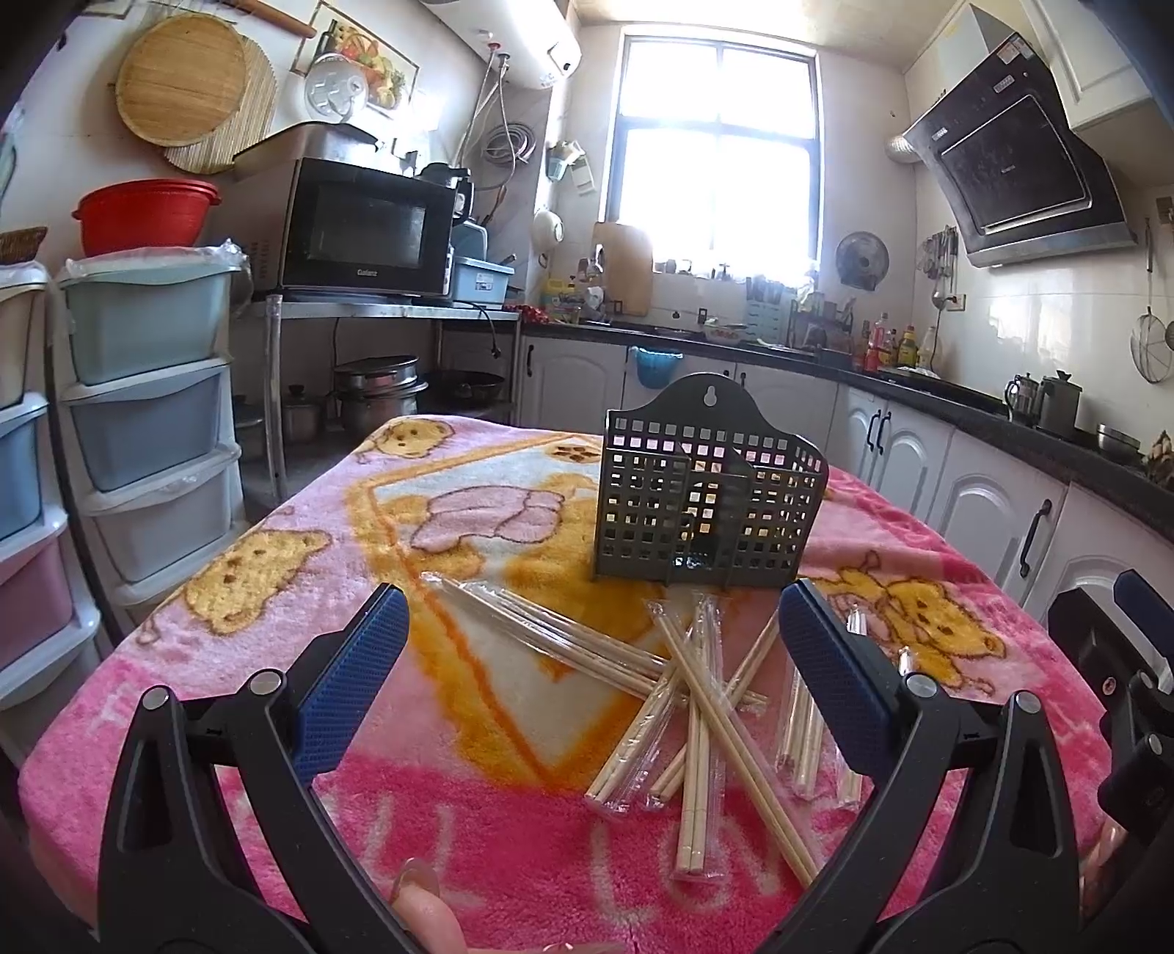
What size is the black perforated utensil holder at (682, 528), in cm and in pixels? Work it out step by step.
Real size ≈ 17.7 cm
Opposite edges: (705, 584), (721, 375)
Apparent size = √((721 - 705)² + (584 - 375)²) = 210 px
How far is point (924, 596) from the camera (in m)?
0.336
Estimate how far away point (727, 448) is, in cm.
38.0
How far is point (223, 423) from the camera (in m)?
0.613
